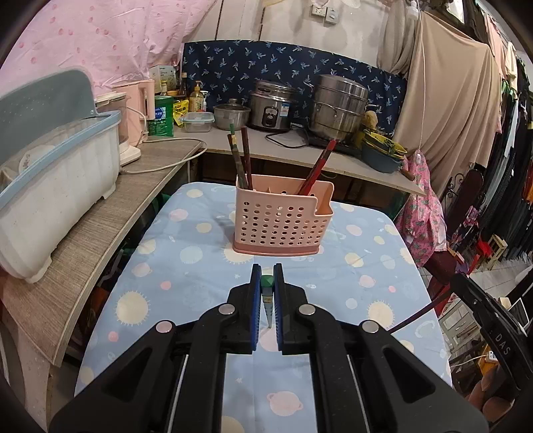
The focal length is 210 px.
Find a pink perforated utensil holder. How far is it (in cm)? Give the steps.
Location: (281, 219)
Endpoints: (235, 213), (330, 219)
Span in the image = √((330 - 235)² + (219 - 213)²) = 95 px
Actual span ≈ 17.8 cm
Depth = focal length · actual span / span in the image = 210 · 17.8 / 95 = 39.3 cm
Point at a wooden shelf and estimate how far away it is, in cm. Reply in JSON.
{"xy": [99, 233], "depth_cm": 29.4}
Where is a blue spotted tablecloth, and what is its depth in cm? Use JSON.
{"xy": [187, 266], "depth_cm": 35.8}
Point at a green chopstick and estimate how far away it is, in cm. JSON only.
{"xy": [268, 299], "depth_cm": 11.7}
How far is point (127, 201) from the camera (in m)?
0.380
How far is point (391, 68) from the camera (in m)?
0.888
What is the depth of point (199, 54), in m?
0.927
